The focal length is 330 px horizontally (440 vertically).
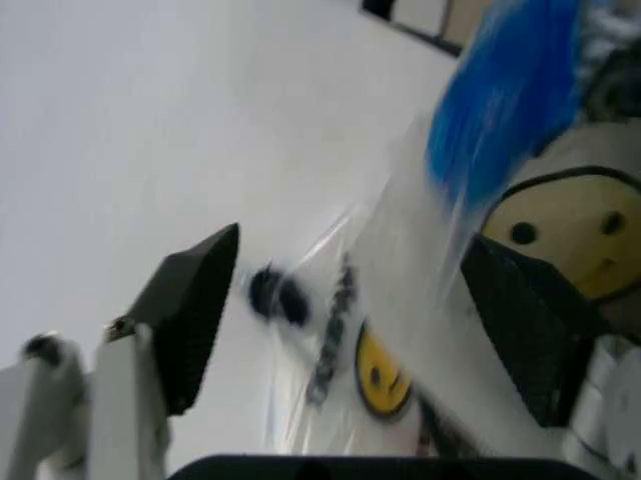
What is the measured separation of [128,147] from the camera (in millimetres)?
542

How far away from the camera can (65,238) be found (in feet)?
1.602

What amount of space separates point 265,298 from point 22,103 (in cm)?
48.9

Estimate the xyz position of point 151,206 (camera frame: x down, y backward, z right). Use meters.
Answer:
(-0.045, -0.517, -0.265)

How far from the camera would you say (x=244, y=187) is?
543mm

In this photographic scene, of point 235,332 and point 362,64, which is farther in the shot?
point 362,64

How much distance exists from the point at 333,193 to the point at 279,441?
29.8 cm

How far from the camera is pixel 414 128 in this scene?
2.004 feet

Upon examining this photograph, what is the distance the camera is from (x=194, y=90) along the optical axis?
0.587 metres

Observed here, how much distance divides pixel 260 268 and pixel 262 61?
315 millimetres

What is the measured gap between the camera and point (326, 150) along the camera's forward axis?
1.898ft

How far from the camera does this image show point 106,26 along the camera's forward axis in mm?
605

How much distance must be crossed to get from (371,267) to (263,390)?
0.204 metres

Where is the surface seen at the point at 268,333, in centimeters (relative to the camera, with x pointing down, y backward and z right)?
(9.8, -47.7, -7.2)

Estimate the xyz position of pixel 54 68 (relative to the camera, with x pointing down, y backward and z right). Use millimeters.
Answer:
(-232, -567, -463)

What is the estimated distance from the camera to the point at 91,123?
21.54 inches

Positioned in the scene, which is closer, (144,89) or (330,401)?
(330,401)

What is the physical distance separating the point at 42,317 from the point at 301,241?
376mm

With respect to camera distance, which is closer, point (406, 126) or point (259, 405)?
point (259, 405)

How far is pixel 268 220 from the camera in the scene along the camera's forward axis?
0.530 meters

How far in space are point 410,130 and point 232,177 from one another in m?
0.331
